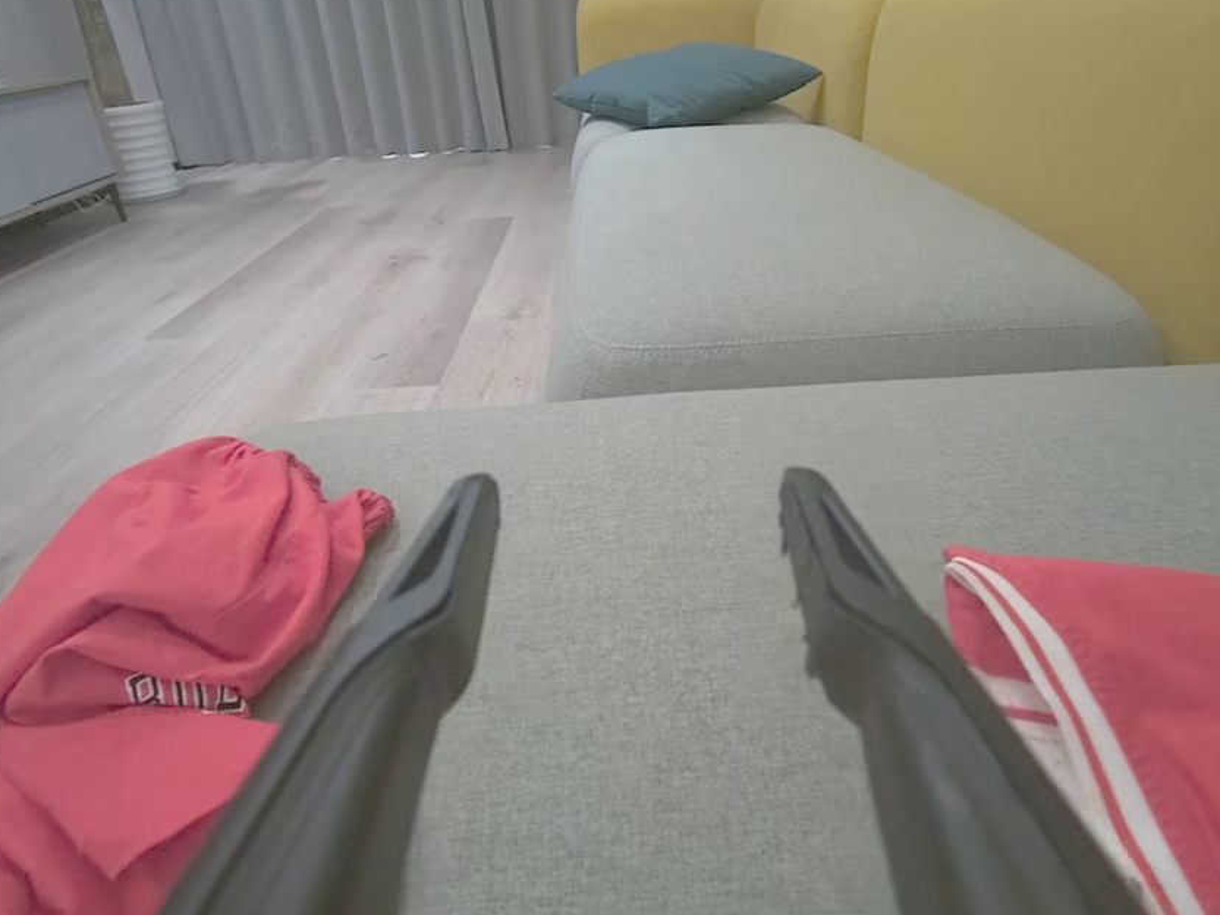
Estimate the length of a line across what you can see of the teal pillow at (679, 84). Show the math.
Real size ≈ 65.5 cm
Endpoints: (554, 94), (820, 74)
Size in the image = √((820 - 554)² + (94 - 74)²) = 267 px
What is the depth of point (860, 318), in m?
0.630
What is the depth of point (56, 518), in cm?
101.0
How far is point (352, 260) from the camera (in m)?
2.025
